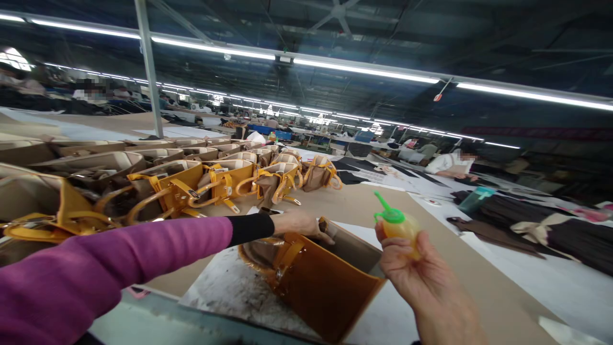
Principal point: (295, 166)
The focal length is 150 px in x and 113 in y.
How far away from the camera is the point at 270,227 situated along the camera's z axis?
229 mm

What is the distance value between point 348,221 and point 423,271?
1.077 ft

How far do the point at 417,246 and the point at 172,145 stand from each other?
930 millimetres

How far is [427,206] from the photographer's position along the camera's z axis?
2.975 ft

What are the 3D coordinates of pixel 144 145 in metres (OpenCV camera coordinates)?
(-0.646, -0.119, 0.637)

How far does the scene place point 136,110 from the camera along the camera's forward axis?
2.064 metres

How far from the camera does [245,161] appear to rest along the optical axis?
0.625m

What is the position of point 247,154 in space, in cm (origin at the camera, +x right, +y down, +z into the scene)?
(-24.0, -8.2, 75.4)

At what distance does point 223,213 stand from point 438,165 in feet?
9.244

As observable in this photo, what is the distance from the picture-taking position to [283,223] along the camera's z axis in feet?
0.799

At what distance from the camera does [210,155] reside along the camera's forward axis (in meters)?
0.681

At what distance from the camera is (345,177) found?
108.9 cm

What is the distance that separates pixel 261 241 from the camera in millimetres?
295

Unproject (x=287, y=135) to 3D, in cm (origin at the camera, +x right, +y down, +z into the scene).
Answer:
(-20.3, -115.8, 419.8)

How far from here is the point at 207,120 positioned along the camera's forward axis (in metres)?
4.954
